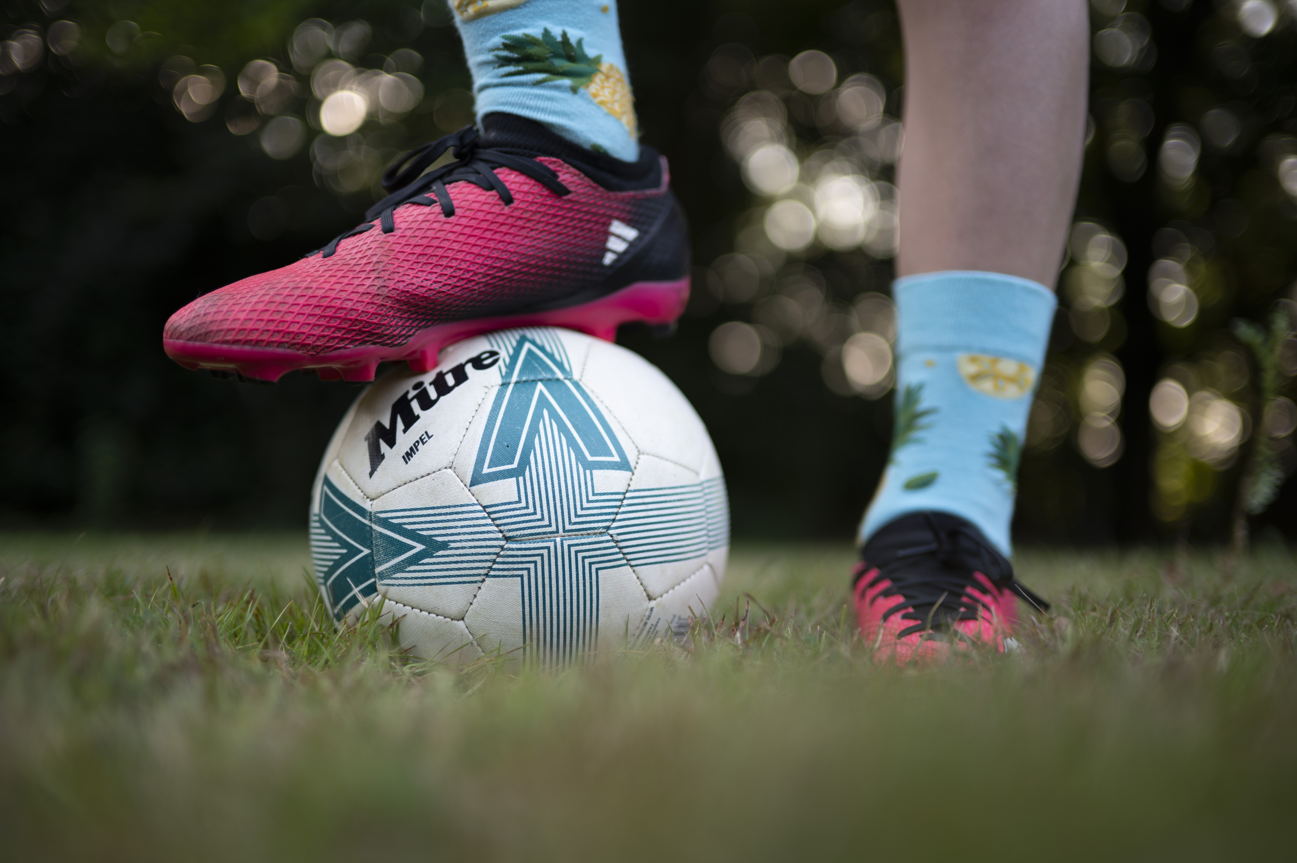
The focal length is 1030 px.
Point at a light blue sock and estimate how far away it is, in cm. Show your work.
Location: (961, 396)
Edges: (940, 510), (985, 274)
Size in pixels = sqrt((985 - 940)^2 + (510 - 274)^2) = 240 px
Real size ≈ 13.6 cm
Depth = focal length * real size / size in pixels = 1030 * 13.6 / 240 = 58.4 cm
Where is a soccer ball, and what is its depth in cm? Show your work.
Location: (524, 502)
Edges: (314, 506), (726, 502)
Size in pixels = sqrt((726 - 314)^2 + (506 - 502)^2) = 412 px
Real size ≈ 21.0 cm
Depth = focal length * real size / size in pixels = 1030 * 21.0 / 412 = 52.5 cm
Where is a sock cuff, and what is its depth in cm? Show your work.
Location: (974, 314)
Edges: (896, 308), (1052, 321)
Size in pixels = sqrt((1052 - 896)^2 + (321 - 308)^2) = 157 px
Real size ≈ 8.8 cm
Depth = focal length * real size / size in pixels = 1030 * 8.8 / 157 = 57.7 cm
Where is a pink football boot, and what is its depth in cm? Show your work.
Location: (458, 262)
Edges: (162, 344), (676, 204)
Size in pixels = sqrt((676 - 162)^2 + (344 - 204)^2) = 533 px
Real size ≈ 28.3 cm
Depth = focal length * real size / size in pixels = 1030 * 28.3 / 533 = 54.7 cm
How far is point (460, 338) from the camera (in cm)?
56.1
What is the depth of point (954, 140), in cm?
58.1
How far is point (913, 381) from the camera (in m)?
0.602
